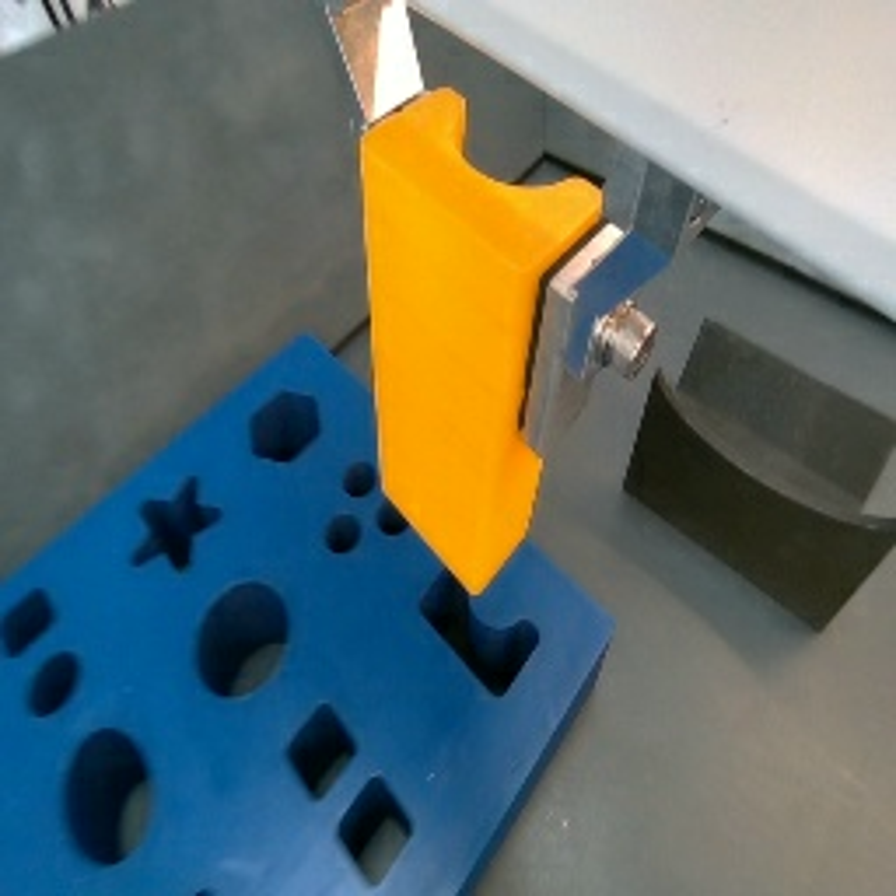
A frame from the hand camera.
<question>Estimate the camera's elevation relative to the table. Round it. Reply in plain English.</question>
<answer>It's 28 cm up.</answer>
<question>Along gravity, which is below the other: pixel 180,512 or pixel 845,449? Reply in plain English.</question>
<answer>It's pixel 845,449.</answer>
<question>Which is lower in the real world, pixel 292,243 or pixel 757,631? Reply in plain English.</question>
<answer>Pixel 757,631 is lower.</answer>
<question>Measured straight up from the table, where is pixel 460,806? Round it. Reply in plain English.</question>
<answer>Its height is 5 cm.</answer>
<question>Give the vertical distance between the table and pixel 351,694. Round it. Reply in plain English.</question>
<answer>Its height is 5 cm.</answer>
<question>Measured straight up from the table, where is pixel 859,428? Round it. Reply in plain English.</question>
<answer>It's 3 cm up.</answer>
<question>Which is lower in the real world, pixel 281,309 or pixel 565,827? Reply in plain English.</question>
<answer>Pixel 565,827 is lower.</answer>
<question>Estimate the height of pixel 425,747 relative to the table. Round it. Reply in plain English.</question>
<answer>Its height is 5 cm.</answer>
